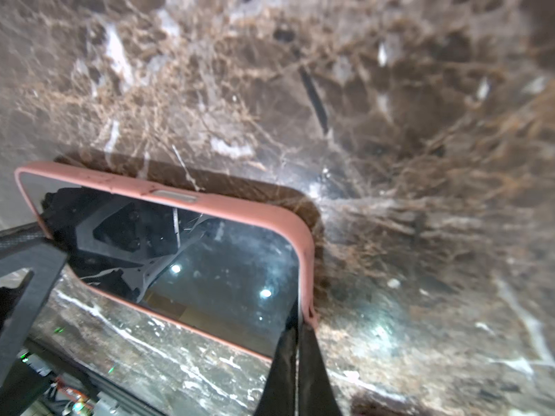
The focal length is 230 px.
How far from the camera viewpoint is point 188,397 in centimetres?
22.1

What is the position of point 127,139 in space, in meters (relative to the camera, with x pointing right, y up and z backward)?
(-0.058, 0.025, -0.097)

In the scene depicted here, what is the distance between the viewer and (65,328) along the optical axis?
28.2 cm

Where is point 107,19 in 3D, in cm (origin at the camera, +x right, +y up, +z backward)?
(-5.2, 5.4, -7.6)

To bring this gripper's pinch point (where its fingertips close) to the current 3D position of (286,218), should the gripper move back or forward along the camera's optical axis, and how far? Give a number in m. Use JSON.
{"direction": "back", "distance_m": 0.018}

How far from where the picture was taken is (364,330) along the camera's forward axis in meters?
0.089

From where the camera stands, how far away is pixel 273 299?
93mm

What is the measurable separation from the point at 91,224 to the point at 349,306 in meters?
0.122

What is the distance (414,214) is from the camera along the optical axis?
0.061 m

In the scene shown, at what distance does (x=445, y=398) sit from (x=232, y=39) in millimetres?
141

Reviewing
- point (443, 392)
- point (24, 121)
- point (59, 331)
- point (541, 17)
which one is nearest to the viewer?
point (541, 17)

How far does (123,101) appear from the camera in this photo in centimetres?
8.8

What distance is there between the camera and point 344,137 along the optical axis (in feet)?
0.199

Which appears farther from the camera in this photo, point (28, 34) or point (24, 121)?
point (24, 121)

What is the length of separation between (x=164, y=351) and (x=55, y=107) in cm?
16.6

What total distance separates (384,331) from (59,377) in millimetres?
483

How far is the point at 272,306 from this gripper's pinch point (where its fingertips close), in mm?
15

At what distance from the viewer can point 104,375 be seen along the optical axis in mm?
317

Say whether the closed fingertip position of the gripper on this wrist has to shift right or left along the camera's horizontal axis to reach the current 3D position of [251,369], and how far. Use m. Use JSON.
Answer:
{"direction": "left", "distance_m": 0.023}

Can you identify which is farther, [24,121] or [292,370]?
[24,121]

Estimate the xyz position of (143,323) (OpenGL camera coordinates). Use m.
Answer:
(-0.097, -0.080, -0.181)

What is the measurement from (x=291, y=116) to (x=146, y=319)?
0.574 feet

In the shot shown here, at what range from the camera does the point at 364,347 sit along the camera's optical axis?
94 millimetres

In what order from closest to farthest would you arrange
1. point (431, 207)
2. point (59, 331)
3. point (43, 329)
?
point (431, 207)
point (59, 331)
point (43, 329)

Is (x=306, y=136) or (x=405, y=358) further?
(x=405, y=358)

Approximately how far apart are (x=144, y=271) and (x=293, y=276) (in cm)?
7.9

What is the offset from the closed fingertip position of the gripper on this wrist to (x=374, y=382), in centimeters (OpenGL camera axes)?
(3.6, -2.4, -0.8)
